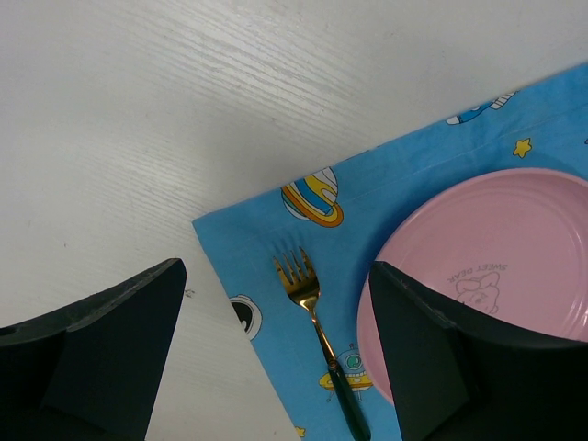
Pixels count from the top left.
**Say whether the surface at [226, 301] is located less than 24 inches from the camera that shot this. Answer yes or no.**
yes

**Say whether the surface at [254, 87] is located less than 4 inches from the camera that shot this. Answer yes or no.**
no

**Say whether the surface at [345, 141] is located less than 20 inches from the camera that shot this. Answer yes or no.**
yes

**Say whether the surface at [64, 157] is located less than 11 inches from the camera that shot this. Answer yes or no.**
yes

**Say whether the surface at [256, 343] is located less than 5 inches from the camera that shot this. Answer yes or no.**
no

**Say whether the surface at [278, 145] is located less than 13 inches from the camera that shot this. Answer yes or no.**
yes

